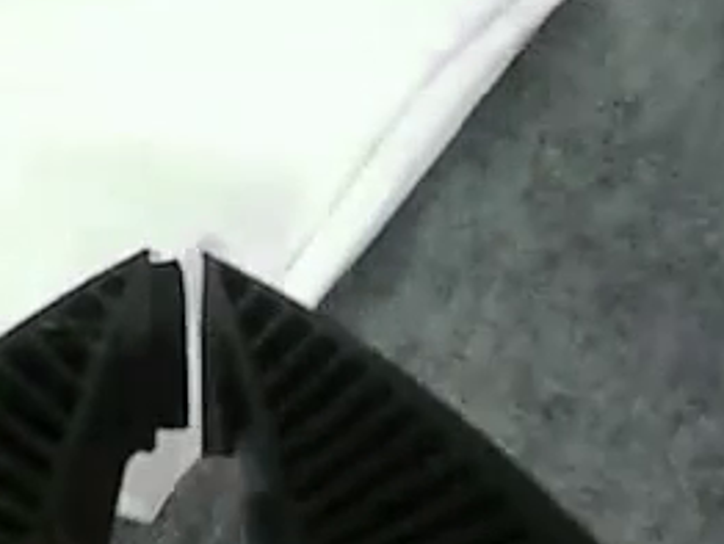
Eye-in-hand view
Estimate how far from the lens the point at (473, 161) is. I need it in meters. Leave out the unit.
0.227
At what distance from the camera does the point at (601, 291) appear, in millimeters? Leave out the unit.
240
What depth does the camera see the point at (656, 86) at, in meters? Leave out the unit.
0.229
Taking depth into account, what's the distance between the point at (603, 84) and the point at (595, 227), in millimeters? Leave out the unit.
27
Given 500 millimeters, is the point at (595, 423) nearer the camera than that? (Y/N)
Y
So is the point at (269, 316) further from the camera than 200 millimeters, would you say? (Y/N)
N
